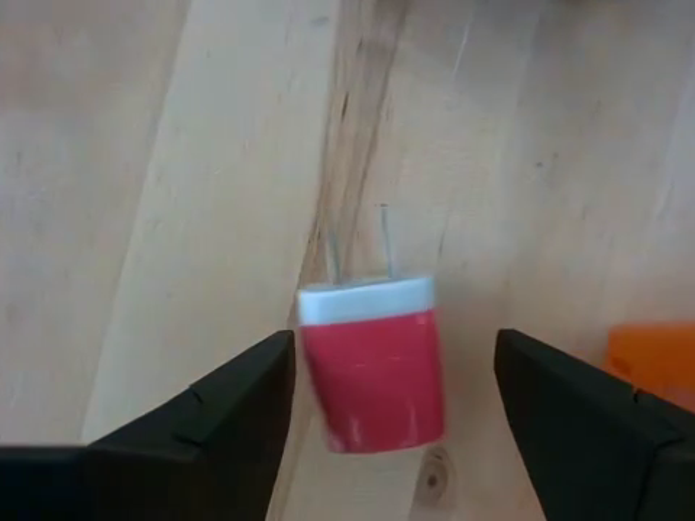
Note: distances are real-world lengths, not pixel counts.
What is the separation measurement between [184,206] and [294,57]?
4.7cm

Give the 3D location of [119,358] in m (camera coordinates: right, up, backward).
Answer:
(-0.057, -0.024, -0.118)

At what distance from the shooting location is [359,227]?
120mm

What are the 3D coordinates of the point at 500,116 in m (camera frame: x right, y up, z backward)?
(0.040, 0.037, -0.121)

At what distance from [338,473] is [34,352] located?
82 mm

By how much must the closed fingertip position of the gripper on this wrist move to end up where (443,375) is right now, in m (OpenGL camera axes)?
(0.012, -0.010, -0.012)

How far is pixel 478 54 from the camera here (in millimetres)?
121

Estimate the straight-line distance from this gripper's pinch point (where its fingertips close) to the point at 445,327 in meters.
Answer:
0.017

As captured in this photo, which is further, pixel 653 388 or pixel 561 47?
pixel 561 47

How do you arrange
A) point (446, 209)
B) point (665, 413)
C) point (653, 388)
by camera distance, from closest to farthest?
point (665, 413) → point (653, 388) → point (446, 209)

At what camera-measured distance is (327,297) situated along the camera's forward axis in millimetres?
100

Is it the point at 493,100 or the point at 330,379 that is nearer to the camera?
the point at 330,379

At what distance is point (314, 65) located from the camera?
11.9cm

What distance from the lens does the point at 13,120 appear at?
0.381 ft

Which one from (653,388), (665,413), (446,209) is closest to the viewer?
(665,413)

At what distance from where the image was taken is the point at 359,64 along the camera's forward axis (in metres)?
0.119

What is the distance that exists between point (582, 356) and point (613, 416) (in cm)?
6.3

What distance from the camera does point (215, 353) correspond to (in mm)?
119

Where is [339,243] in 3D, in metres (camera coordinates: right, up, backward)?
(-0.002, 0.004, -0.120)

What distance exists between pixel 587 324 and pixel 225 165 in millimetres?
102

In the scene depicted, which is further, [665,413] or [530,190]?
[530,190]

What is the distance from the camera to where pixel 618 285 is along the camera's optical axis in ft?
0.397

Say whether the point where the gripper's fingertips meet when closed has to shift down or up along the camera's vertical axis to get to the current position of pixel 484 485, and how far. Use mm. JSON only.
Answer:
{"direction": "down", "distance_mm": 39}

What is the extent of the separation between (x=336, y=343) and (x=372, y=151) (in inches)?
1.99

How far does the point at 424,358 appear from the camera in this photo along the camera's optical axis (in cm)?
10.0

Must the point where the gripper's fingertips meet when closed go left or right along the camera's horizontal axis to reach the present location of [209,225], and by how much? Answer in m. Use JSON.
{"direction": "left", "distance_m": 0.047}

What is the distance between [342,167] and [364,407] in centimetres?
5.9
